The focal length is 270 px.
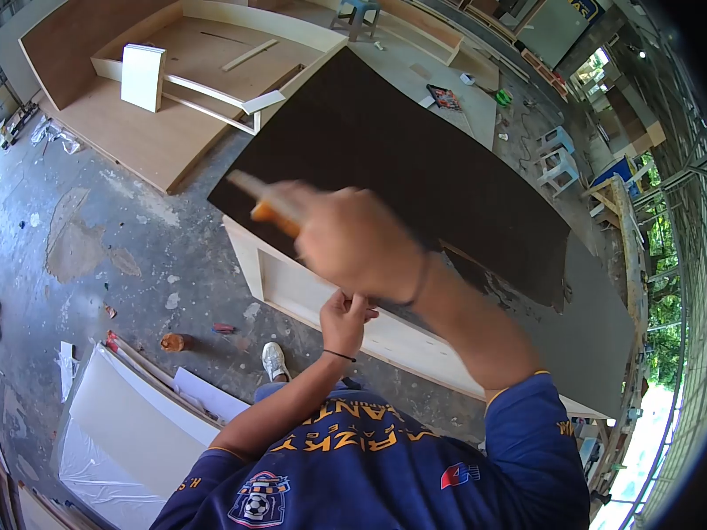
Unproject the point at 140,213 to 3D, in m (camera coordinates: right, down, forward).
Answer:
(-1.221, -0.299, 1.207)

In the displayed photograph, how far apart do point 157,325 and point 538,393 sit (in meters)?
1.52

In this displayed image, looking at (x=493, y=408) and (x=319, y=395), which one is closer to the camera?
(x=493, y=408)

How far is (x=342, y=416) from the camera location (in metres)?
0.33

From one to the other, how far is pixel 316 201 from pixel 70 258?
1.87m

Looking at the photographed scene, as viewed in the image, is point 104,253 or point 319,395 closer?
point 319,395

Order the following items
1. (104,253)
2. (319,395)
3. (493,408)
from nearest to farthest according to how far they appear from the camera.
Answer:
1. (493,408)
2. (319,395)
3. (104,253)

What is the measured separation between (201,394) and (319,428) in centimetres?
112.9

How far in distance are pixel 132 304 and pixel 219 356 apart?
0.57 m

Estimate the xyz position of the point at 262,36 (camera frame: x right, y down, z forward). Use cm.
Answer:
(-71.4, -200.2, 165.8)

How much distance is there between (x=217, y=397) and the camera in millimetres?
1103

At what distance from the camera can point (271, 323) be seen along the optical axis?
1328 millimetres

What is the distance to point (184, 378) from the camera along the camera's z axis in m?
1.08

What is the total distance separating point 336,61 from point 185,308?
1.29 metres

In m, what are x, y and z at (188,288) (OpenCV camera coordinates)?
(-0.851, 0.125, 1.229)

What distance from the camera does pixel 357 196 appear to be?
21.4cm

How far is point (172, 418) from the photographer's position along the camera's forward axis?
90.9 centimetres

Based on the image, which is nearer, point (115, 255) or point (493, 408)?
point (493, 408)

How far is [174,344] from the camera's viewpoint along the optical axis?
91.8cm

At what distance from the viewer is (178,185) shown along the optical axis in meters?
1.30

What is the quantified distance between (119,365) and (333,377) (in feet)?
4.18

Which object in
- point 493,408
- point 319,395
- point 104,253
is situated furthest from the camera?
point 104,253

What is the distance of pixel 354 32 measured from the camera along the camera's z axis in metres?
2.04
